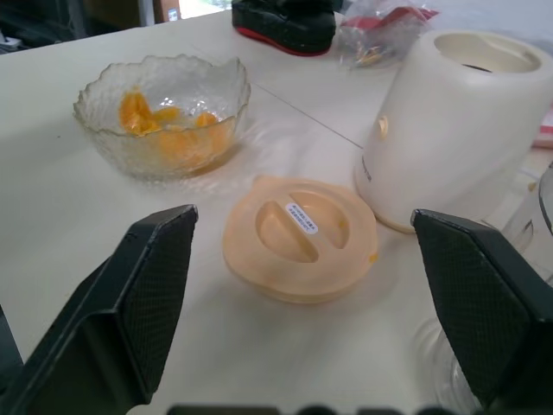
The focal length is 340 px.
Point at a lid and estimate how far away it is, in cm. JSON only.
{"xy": [300, 235], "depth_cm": 28.6}
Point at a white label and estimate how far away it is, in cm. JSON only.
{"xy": [296, 212], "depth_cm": 30.3}
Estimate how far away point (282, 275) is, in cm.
25.6
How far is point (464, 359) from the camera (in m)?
0.075
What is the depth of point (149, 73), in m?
0.397
